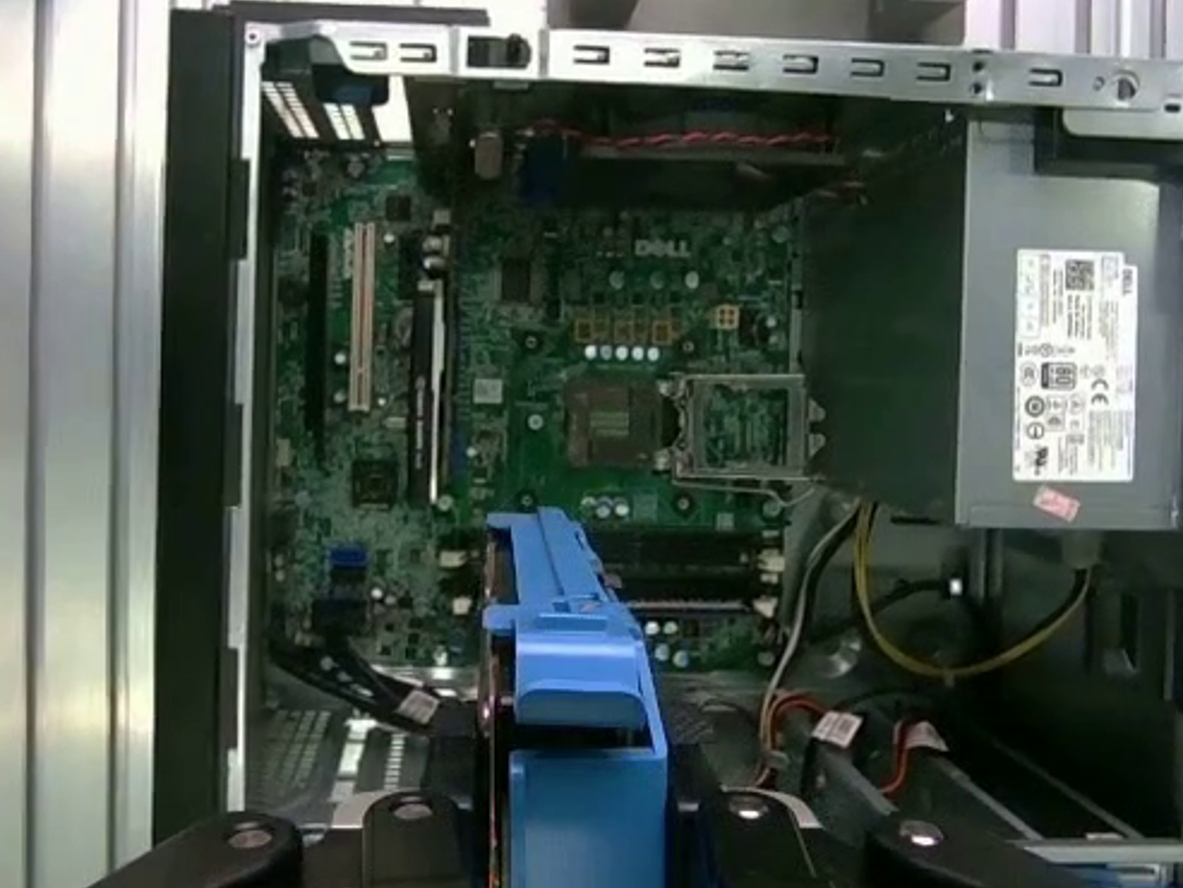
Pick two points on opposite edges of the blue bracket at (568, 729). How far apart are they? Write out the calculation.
Actual span ≈ 2.1 cm
Opposite edges: (516, 734), (662, 722)
Apparent span = √((662 − 516)² + (734 − 722)²) = 146 px
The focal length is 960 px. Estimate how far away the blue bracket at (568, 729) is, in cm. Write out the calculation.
Depth = focal length × actual span / apparent span = 960 × 2.1 / 146 = 13.8 cm
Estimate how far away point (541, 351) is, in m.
0.45
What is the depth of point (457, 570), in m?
0.44
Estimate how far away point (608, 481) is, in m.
0.45
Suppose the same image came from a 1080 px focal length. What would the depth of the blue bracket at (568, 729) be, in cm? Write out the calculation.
Depth = focal length × actual span / apparent span = 1080 × 2.1 / 146 = 15.5 cm
